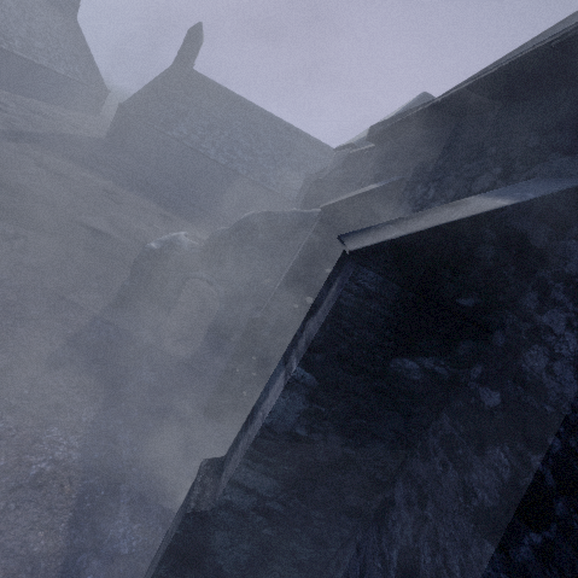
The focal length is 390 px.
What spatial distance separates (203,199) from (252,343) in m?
23.9

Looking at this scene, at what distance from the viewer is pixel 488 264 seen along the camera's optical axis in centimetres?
259

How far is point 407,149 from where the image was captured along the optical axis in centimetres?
736

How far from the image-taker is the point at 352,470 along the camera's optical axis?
3150 mm

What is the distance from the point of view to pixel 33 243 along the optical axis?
1065 cm

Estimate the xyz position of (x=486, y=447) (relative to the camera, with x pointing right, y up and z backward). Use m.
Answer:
(1.17, -0.92, -2.37)

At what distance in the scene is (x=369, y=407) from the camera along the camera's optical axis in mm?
2972

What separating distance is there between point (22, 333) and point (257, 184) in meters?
27.2

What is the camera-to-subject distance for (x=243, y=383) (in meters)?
7.83

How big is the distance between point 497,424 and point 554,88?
307cm

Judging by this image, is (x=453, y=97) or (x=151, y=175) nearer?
(x=453, y=97)

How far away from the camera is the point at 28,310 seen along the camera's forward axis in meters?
8.13

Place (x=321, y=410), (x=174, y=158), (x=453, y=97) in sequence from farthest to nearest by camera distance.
(x=174, y=158)
(x=453, y=97)
(x=321, y=410)

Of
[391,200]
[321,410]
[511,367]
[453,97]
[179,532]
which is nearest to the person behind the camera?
[511,367]

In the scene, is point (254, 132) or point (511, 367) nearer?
point (511, 367)

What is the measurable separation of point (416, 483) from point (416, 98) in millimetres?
21718

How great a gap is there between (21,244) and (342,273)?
10.6 meters

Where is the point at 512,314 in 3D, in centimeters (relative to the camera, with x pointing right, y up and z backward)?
(152, -16, -264)

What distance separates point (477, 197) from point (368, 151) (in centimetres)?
1386

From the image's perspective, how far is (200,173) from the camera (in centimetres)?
3263

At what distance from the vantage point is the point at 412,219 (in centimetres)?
296

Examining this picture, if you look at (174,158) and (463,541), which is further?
(174,158)

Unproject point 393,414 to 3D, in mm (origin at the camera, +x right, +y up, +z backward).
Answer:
(788, -924, -2988)
